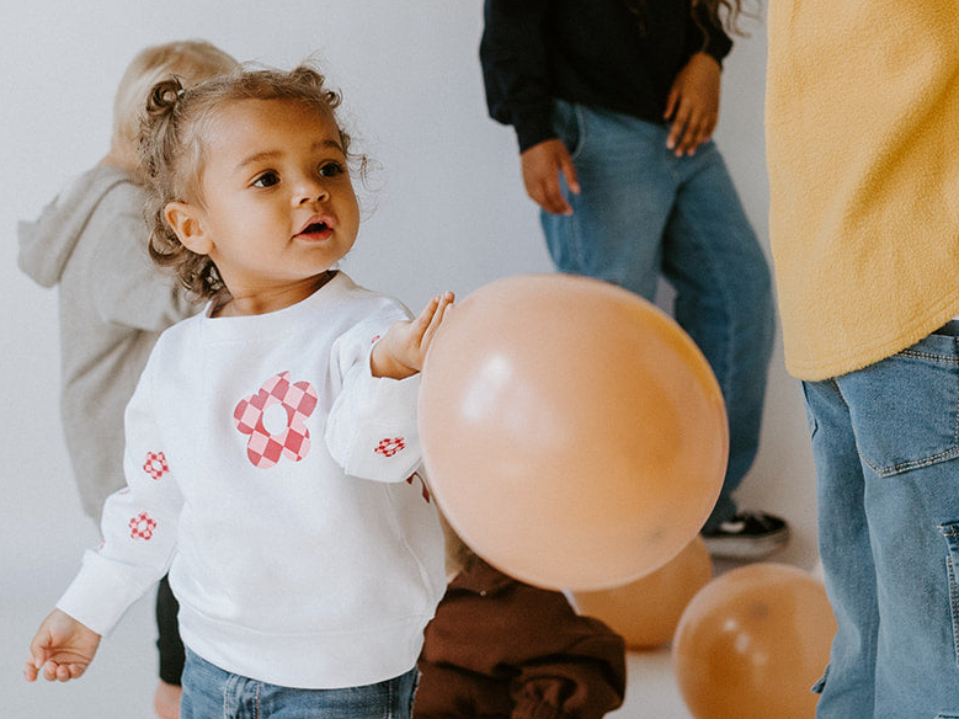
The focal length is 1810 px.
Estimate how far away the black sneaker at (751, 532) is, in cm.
323.6
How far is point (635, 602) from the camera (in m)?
2.830
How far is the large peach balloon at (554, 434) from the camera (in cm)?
106.7
